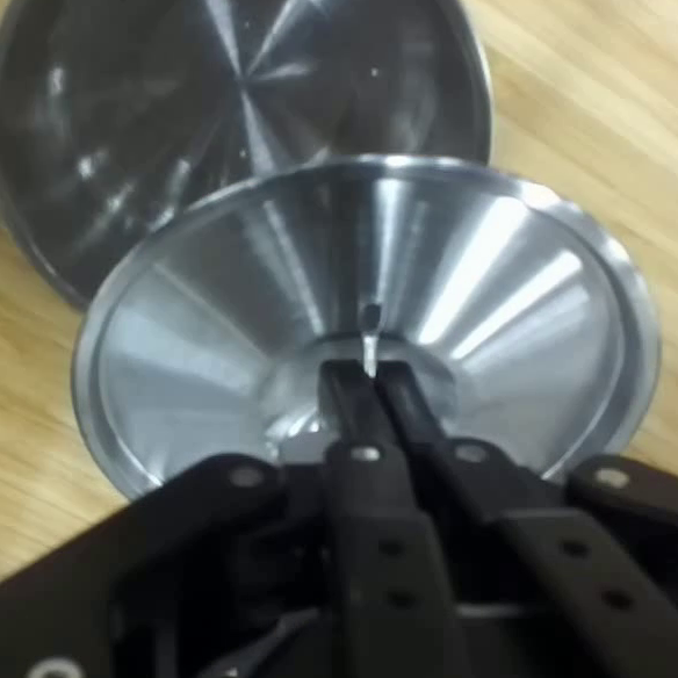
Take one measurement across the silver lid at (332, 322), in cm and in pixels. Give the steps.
Actual size ≈ 11.3 cm
Edges: (81, 336), (652, 306)
Apparent size = √((652 - 81)² + (336 - 306)²) = 572 px
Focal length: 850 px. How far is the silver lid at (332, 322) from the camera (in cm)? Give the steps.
Distance from the camera = focal length · actual size / apparent size = 850 · 11.3 / 572 = 16.8 cm
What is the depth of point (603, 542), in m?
0.099
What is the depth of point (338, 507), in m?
0.108
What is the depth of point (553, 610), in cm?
9.0
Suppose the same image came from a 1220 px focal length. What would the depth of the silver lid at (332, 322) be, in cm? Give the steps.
Distance from the camera = focal length · actual size / apparent size = 1220 · 11.3 / 572 = 24.1 cm
